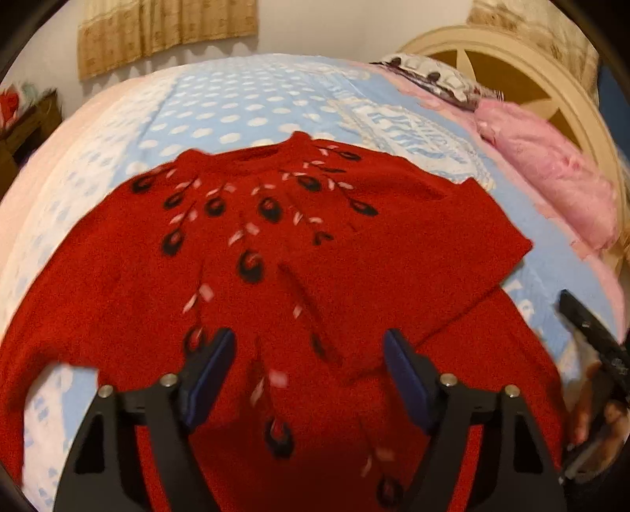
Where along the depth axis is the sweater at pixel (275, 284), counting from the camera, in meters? 0.176
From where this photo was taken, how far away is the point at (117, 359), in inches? 4.7
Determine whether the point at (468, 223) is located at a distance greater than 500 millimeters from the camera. no
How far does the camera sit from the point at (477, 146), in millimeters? 441
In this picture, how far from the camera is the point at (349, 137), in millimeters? 323
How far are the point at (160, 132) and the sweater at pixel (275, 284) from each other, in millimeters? 359
